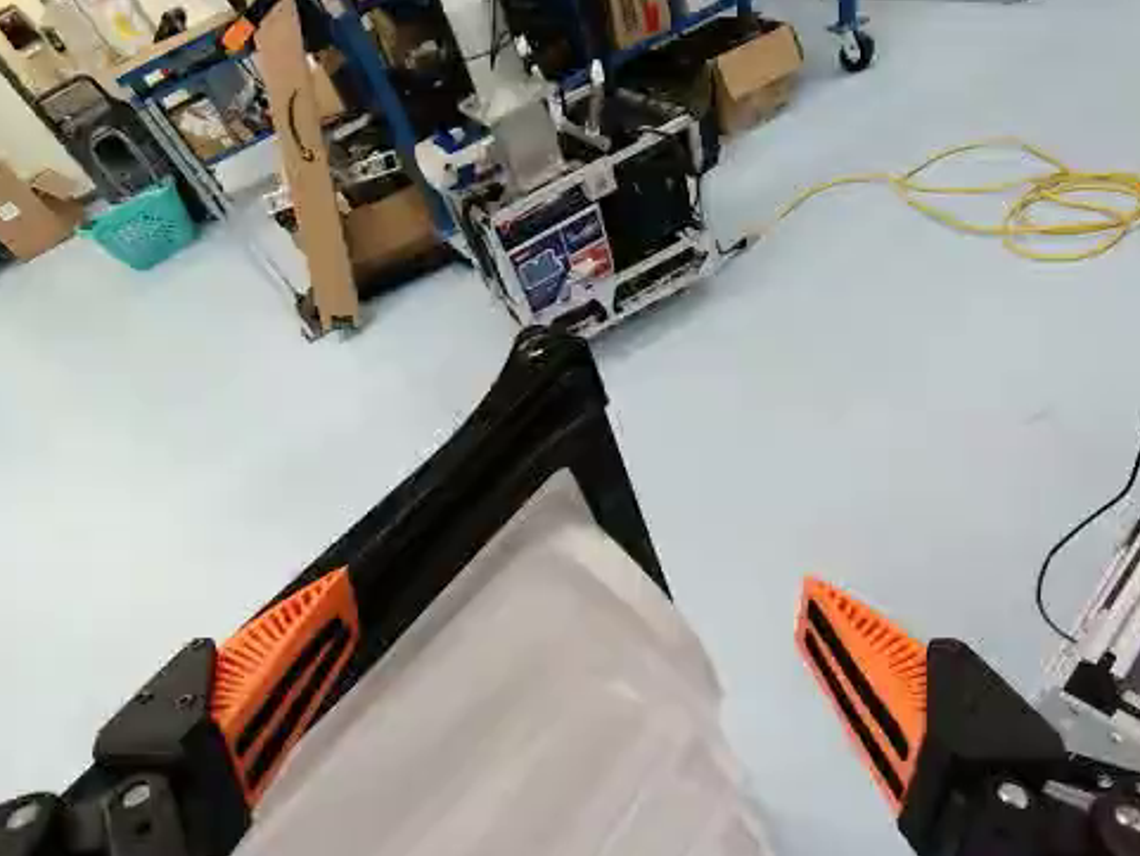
estimated depth of the teal basket: 3.20 m.
the teal basket est. width: 0.48 m.
